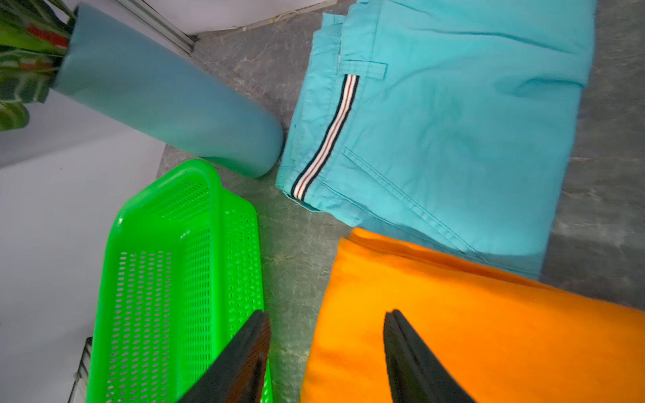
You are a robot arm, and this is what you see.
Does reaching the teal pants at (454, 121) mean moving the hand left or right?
For the teal pants at (454, 121), it's right.

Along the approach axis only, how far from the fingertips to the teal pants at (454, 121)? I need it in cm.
About 13.3 centimeters.

